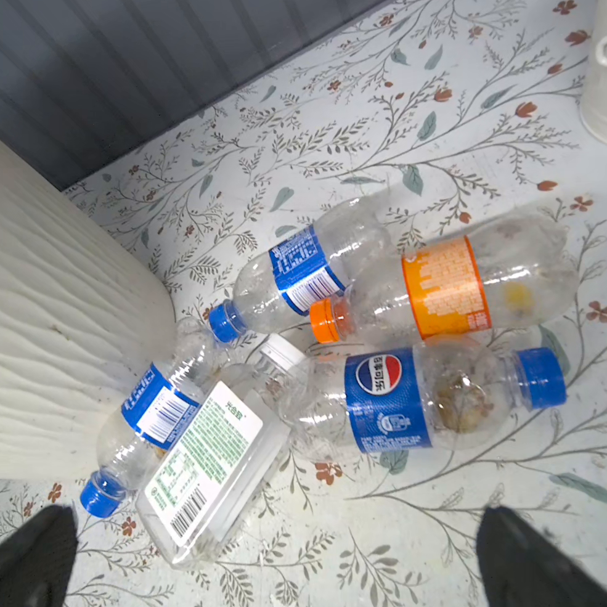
What's the span of the blue-labelled bottle seen at (140,431) along its longest direction?
0.155 m
Looking at the picture, what's the actual width of the blue-labelled bottle seen at (140,431)?
0.047 m
Checking: how far is the blue-labelled bottle seen at (140,431) from my camera right now?
0.308 m
